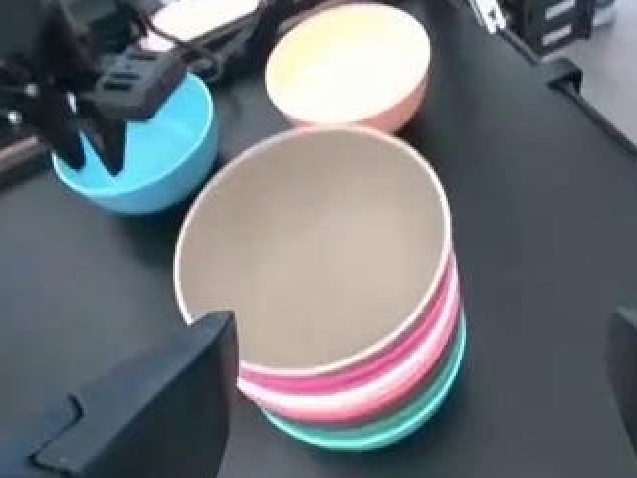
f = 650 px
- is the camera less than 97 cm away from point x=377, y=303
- yes
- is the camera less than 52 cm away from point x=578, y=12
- no
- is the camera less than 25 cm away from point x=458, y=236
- no
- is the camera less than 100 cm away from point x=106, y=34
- yes
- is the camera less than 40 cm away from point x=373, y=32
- no
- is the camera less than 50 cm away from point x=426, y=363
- yes
